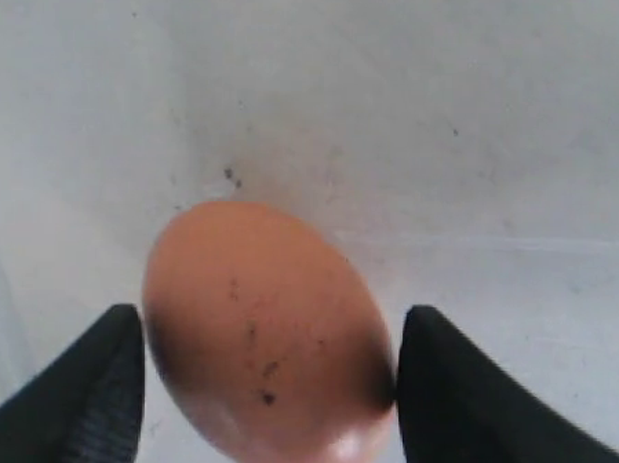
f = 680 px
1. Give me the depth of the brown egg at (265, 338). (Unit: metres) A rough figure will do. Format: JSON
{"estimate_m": 0.11}
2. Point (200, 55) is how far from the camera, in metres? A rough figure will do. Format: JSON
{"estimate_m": 0.13}
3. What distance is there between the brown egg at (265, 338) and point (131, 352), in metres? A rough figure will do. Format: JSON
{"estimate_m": 0.02}
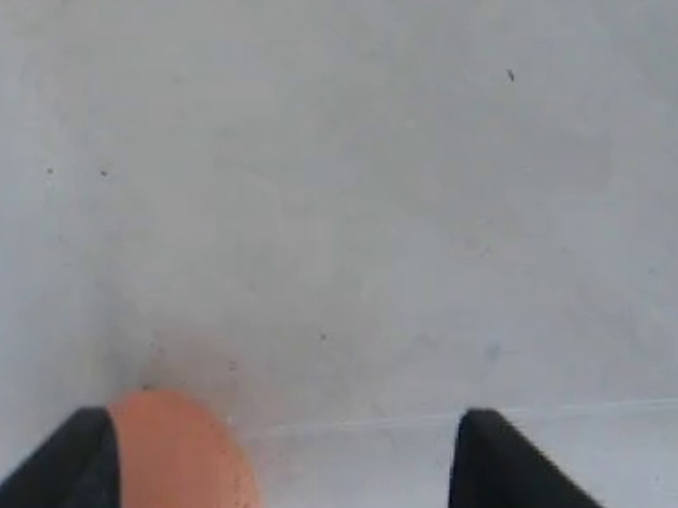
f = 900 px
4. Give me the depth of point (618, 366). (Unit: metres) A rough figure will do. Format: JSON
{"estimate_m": 0.22}
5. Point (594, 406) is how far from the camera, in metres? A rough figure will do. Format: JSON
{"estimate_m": 0.22}
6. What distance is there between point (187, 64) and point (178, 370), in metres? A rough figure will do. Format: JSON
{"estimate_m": 0.08}
